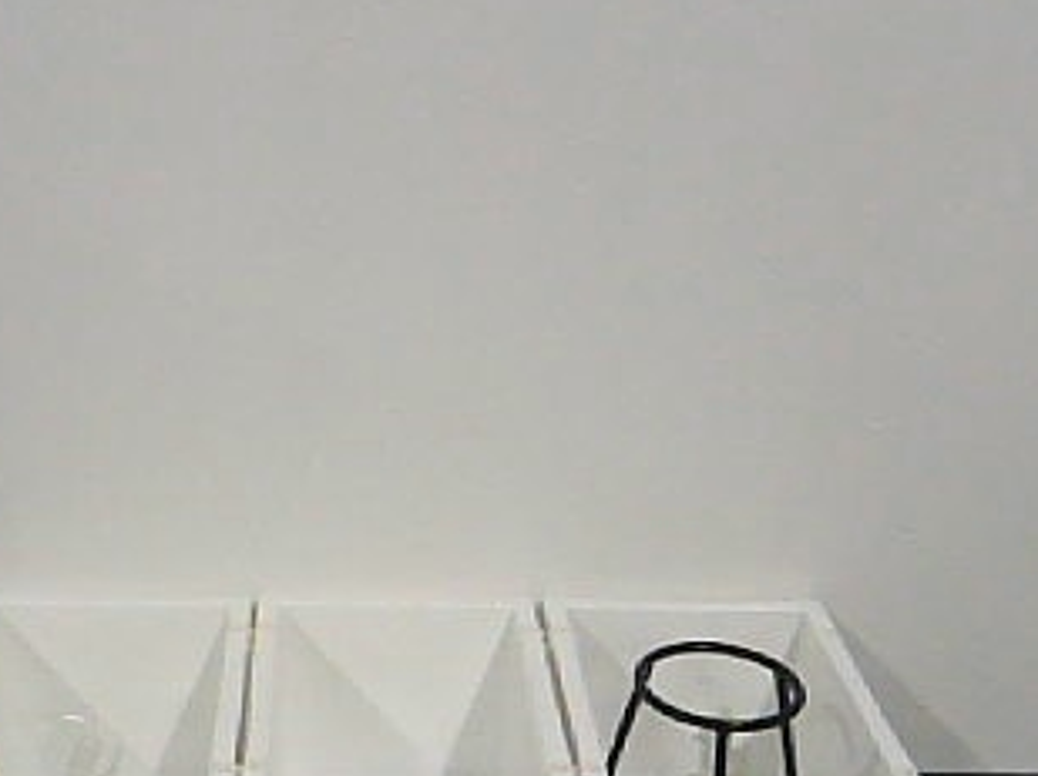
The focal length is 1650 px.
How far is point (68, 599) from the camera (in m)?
0.92
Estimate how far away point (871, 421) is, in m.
0.88
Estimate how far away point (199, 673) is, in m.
0.93
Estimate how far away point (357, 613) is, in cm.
91.8
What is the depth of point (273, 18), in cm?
79.5
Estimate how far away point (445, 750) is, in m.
0.94
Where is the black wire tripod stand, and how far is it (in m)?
(717, 686), 0.921 m
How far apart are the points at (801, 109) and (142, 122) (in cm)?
32.5
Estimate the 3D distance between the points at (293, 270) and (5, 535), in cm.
21.5
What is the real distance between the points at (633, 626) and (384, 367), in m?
0.20
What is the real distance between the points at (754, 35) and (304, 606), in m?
0.37
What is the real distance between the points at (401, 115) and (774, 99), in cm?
18.4
